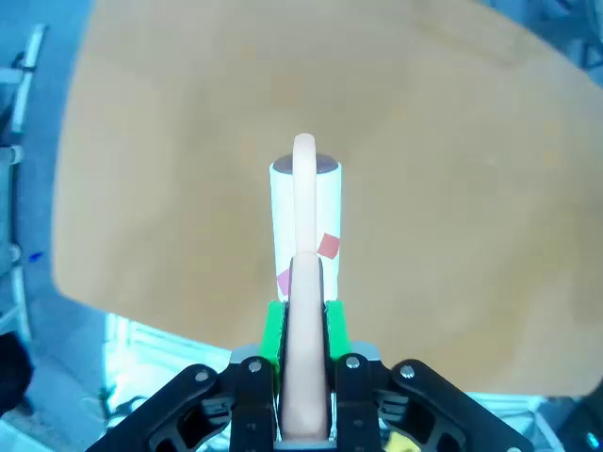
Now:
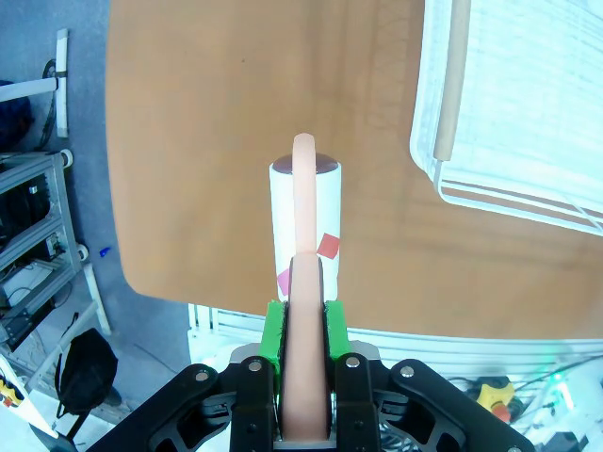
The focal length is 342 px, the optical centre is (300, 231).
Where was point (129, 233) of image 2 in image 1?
[64, 236]
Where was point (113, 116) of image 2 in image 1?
[71, 120]
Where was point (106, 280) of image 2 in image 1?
[34, 286]
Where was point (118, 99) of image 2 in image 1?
[78, 105]
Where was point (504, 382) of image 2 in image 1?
hidden
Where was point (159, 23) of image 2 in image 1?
[131, 41]
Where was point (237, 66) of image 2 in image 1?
[191, 96]
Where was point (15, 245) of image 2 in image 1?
out of view
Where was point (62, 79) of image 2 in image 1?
[29, 74]
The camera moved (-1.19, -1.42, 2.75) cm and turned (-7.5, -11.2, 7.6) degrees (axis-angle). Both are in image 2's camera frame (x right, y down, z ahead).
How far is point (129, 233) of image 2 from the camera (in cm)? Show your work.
In image 1: (64, 236)
Lens distortion: too large to triangulate
Depth by eye ≈ 45.3 cm
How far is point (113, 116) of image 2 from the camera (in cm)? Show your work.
In image 1: (71, 120)
Lens distortion: too large to triangulate
Depth by eye ≈ 38.9 cm
